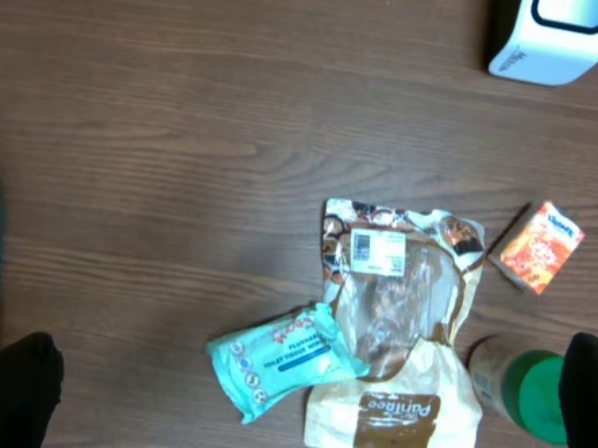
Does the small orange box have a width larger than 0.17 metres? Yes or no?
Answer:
no
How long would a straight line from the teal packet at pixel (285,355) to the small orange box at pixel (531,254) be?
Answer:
0.243 metres
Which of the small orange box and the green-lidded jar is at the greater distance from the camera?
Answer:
the small orange box
